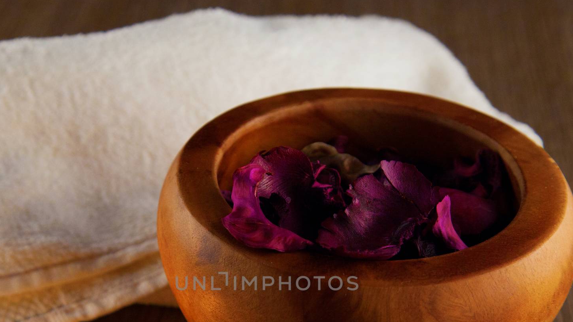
How distant is pixel (124, 159) from the purple petal located at (371, 221)? Report lengths in metres. About 0.145m
What depth does the camera see the purple petal located at (371, 221) at? Report lengths in metres. About 0.307m
Please report the distance between the lens and pixel (441, 126). Report lengths in metres. About 0.360m
Measured from the camera, is pixel (277, 206) farther than pixel (124, 159)? (Y/N) N
Looking at this photo, what's the depth of pixel (8, 127)? Report lengths in metres. About 0.415m
